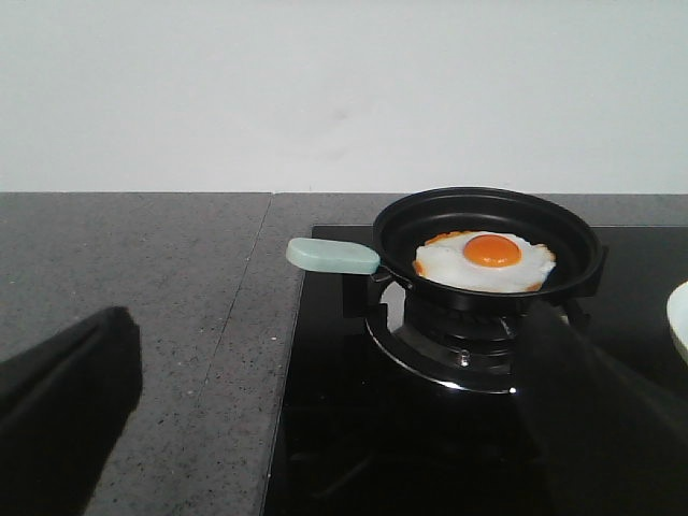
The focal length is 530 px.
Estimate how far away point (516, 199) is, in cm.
46.2
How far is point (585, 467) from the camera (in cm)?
8.0
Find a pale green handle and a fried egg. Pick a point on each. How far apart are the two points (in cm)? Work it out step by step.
Pale green handle: pixel (316, 255), depth ≈ 32.3 cm
Fried egg: pixel (471, 260), depth ≈ 39.4 cm
Offset in the image plane ≈ 11.2 cm
Depth offset = 39.4 - 32.3 = 7.1 cm
Straight-line distance = sqrt(offset in the image plane^2 + depth offset^2) = sqrt(11.2^2 + 7.1^2) = 13.3 cm
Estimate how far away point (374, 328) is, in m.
0.422
